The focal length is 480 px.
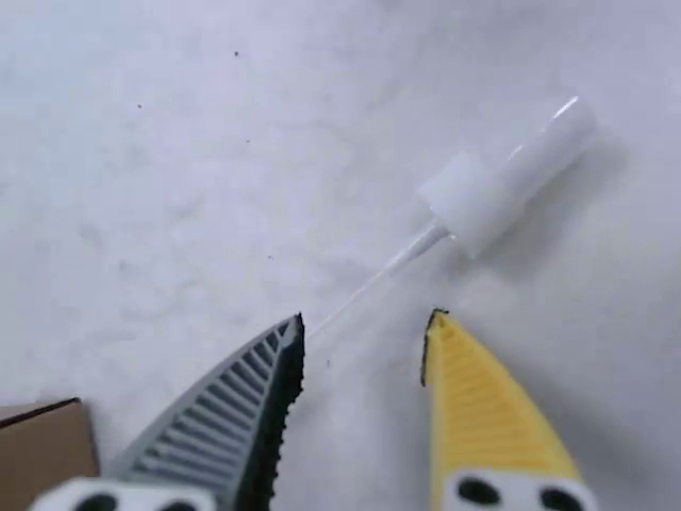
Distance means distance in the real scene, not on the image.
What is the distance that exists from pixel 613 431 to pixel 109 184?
0.181 metres

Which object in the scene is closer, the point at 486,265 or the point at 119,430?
the point at 486,265

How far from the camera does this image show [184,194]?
0.550 feet

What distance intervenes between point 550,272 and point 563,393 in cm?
3.2

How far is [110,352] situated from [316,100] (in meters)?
0.121

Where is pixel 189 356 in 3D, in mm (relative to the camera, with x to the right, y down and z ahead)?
(-53, 35, 168)

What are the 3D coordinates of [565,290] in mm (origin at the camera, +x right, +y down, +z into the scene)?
(58, 9, 125)

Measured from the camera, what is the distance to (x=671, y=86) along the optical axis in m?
0.115

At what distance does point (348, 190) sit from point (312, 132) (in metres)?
0.022

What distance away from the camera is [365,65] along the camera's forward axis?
14.3 centimetres

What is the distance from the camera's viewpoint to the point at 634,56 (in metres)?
0.118

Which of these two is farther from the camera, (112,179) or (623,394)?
(112,179)

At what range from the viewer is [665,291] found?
0.117 m

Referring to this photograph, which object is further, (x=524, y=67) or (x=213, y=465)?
(x=524, y=67)

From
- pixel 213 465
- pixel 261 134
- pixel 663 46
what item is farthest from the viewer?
pixel 261 134

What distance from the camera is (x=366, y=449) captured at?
0.481ft

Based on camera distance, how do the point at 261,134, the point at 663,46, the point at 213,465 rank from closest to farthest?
the point at 213,465 → the point at 663,46 → the point at 261,134

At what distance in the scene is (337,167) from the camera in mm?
147

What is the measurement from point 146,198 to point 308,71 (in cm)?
7.4

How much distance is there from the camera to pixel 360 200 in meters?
0.145

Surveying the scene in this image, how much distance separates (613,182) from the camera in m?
0.120

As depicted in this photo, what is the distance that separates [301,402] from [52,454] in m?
0.083

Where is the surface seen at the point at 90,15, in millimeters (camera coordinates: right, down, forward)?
(-95, -91, 182)
